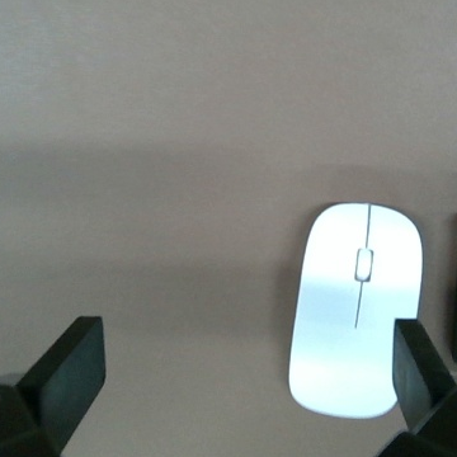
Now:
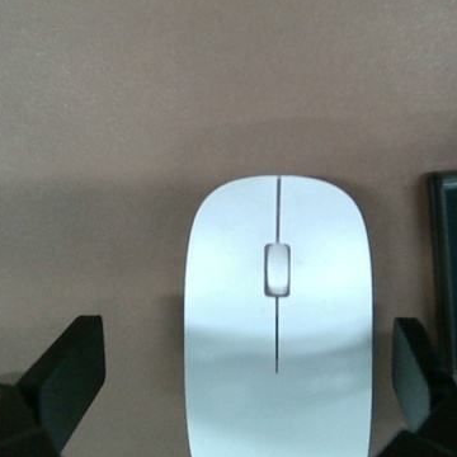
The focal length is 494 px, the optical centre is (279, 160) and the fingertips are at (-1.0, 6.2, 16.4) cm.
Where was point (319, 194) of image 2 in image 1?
[395, 221]
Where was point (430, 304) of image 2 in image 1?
[451, 304]
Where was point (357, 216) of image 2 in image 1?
[417, 238]
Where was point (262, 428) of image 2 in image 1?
[341, 360]
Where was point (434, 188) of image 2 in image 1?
out of view
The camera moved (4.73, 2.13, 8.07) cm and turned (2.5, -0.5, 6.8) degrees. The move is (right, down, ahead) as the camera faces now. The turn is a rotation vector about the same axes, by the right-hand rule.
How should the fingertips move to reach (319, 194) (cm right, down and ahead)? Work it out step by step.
Match in image 1: (395, 221)
Lens distortion: small
With the camera's turn undone = (395, 221) rotated by (-2.5, 0.5, -6.8) degrees = (408, 229)
Shift in x = 408 − 319 = 89 px
Pixels from centre = 408 − 279 = 129 px
Depth = (focal length × move right − pixels from centre × move ahead) ÷ shift = (494 × 4.73 − 129 × 8.07) ÷ 89 = (2336.62 − 1041.03) ÷ 89 = 1295.59 ÷ 89 = 14.6 cm
Right of the camera = (x − centre x) × depth ÷ focal length = (319 − 279) × 14.6 ÷ 494 = 1.2 cm
Down from the camera = (y − centre y) × depth ÷ focal length = (194 − 160) × 14.6 ÷ 494 = 1.0 cm
Offset = (right, down, depth) − fingertips = (1.2, 1.0, 14.6) − (-1.0, 6.2, 16.4) = (2.2, -5.2, -1.8) cm
Between the fingers? no
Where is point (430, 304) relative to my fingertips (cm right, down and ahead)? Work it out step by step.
Match in image 1: (451, 304)
Lens distortion: small
With the camera's turn undone = (451, 304) rotated by (-2.5, 0.5, -6.8) degrees = (476, 306)
Shift in x = 476 − 430 = 46 px
Pixels from centre = 476 − 279 = 197 px
Depth = (focal length × move right − pixels from centre × move ahead) ÷ shift = (494 × 4.73 − 197 × 8.07) ÷ 46 = (2336.62 − 1589.79) ÷ 46 = 746.83 ÷ 46 = 16.2 cm
Right of the camera = (x − centre x) × depth ÷ focal length = (430 − 279) × 16.2 ÷ 494 = 5.0 cm
Down from the camera = (y − centre y) × depth ÷ focal length = (304 − 160) × 16.2 ÷ 494 = 4.7 cm
Offset = (right, down, depth) − fingertips = (5.0, 4.7, 16.2) − (-1.0, 6.2, 16.4) = (6.0, -1.5, -0.2) cm
Between the fingers? no
